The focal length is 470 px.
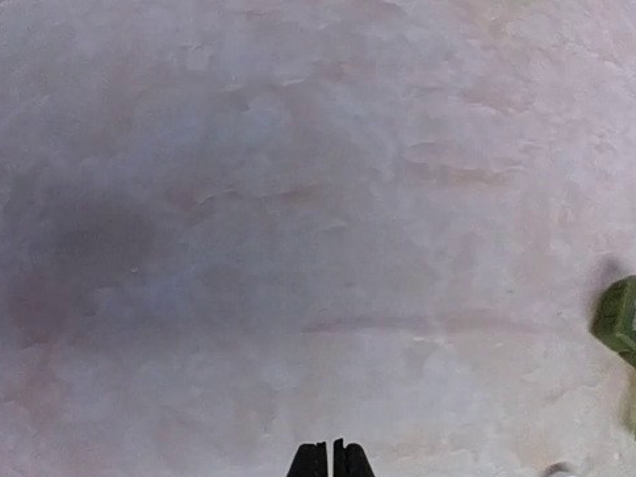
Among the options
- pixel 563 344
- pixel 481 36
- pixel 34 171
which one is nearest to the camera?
pixel 34 171

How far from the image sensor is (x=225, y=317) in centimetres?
20.3

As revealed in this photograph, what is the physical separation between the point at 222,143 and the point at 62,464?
0.561 ft

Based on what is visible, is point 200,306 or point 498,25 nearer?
point 200,306

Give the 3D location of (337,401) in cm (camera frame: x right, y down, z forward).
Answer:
(0.9, 7.5, 20.5)

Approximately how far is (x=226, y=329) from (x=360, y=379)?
2.59 inches

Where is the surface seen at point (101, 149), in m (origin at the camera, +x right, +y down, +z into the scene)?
(-0.105, -0.043, 0.205)

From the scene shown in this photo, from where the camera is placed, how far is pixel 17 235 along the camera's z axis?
18.9 centimetres

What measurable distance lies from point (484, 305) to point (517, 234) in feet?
0.151

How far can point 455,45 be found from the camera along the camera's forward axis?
0.261 metres

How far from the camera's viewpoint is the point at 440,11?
0.265 metres

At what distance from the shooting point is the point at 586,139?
0.270 m

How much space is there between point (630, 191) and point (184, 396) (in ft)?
0.997

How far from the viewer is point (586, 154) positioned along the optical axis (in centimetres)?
26.7

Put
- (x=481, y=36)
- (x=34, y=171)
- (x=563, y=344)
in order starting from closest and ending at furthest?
(x=34, y=171) → (x=563, y=344) → (x=481, y=36)

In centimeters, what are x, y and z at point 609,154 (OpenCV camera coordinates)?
(20.0, -5.7, 27.3)

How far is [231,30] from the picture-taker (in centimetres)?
23.2

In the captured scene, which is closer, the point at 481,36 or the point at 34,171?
the point at 34,171

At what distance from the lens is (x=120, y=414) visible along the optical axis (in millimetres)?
184

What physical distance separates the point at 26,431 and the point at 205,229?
0.130 meters

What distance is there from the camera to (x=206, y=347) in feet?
0.650

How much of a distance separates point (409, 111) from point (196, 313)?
15.2 centimetres
